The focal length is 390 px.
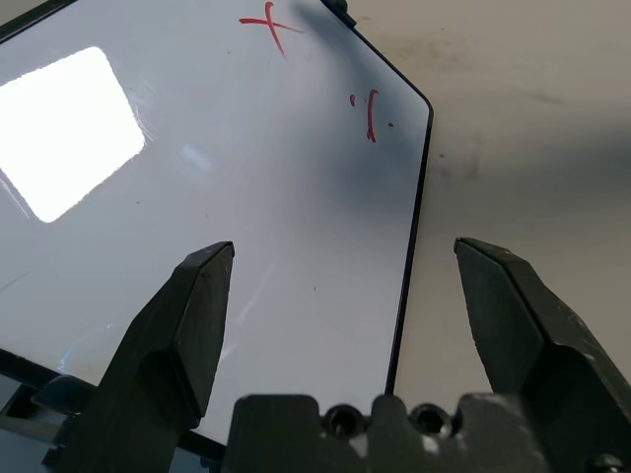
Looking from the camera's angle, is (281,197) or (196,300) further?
(281,197)

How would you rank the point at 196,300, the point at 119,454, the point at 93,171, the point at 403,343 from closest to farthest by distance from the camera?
the point at 119,454
the point at 196,300
the point at 93,171
the point at 403,343

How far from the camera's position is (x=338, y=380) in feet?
0.555

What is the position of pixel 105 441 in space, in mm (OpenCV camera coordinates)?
(-33, 32, 62)

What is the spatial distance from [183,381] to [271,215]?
4.27 inches

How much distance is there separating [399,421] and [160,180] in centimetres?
13.0

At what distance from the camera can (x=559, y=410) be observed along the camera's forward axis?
0.248 ft

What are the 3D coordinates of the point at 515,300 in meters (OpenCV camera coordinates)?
(0.044, 0.014, 0.086)

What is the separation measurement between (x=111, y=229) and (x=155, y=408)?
0.081m

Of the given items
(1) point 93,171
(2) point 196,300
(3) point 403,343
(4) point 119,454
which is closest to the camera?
(4) point 119,454

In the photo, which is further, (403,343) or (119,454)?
(403,343)

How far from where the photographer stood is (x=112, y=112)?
0.152m

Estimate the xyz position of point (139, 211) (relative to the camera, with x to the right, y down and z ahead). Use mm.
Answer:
(-65, -10, 145)

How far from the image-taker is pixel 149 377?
76mm

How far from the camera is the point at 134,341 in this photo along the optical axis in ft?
0.257

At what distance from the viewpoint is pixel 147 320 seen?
0.272 ft

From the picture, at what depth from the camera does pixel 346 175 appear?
0.224m

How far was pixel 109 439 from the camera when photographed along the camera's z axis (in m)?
0.063

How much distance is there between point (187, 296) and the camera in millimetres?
89

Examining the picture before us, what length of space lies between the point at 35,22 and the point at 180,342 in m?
0.146

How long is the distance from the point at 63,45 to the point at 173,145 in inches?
2.11

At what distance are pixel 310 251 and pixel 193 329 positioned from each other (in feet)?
0.340

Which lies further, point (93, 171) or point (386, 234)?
point (386, 234)
